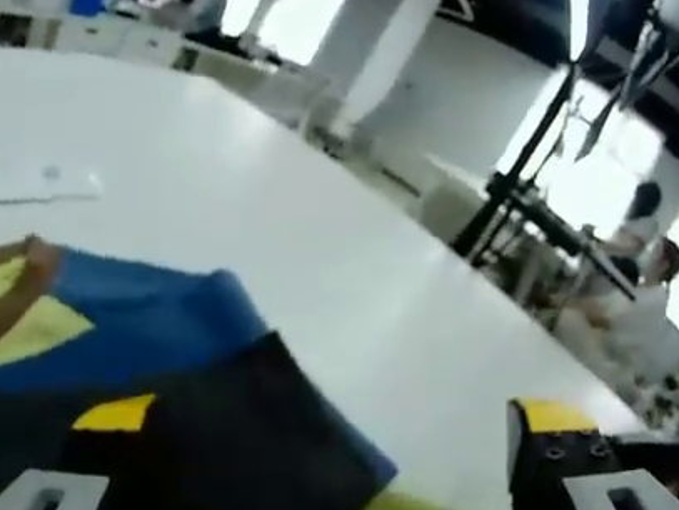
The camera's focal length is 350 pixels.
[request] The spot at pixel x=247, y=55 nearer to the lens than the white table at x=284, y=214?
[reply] No.
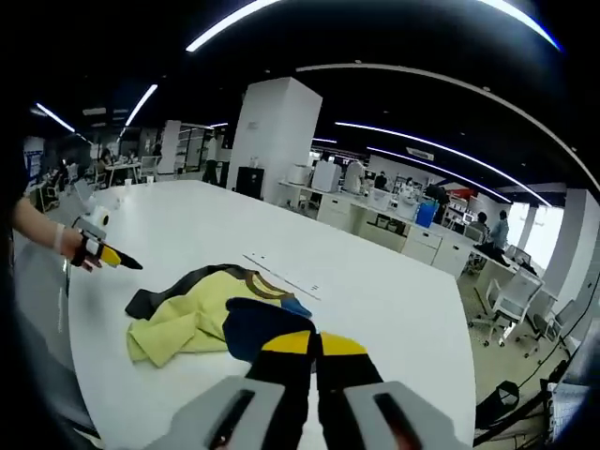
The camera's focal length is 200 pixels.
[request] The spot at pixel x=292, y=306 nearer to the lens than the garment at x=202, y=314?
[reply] No.
